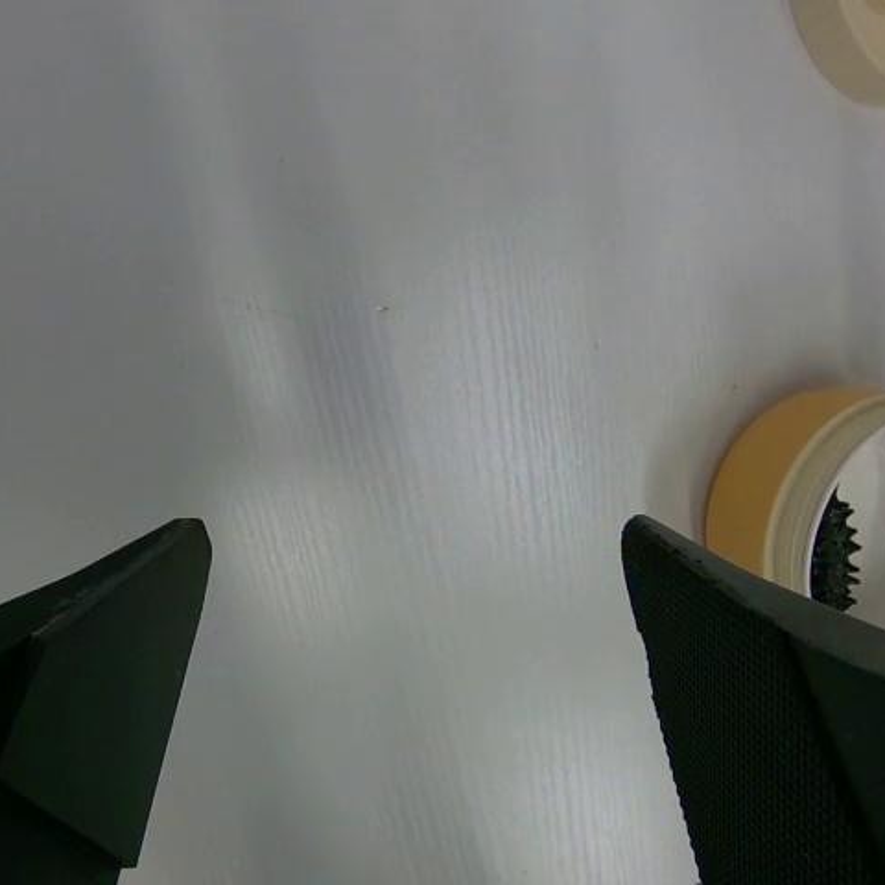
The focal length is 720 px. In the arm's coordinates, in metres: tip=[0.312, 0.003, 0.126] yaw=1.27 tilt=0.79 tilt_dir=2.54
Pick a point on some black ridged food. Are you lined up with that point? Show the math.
Black ridged food: pixel (834, 572)
Spot straight below the gripper: (320, 461)
Error right in the image ~ 0.208 m
Error up in the image ~ -0.052 m
Image right, in the arm's axes = (cos(yaw), sin(yaw)) = (cos(1.27), sin(1.27)) = (0.296, 0.955)
Image up, in the arm's axes = (-sin(yaw), cos(yaw)) = (-0.955, 0.296)
Move = error right * image right + error up * image up = 0.208 * (0.296, 0.955) + (-0.052) * (-0.955, 0.296) = (0.111, 0.183) m
New position = tip + move = (0.312, 0.003) + (0.111, 0.183) = (0.423, 0.186) m
Distance to move = sqrt(0.111**2 + 0.183**2) = 0.214 m
Lined up (within 0.02 m)? 0.214 >= 0.02, so no
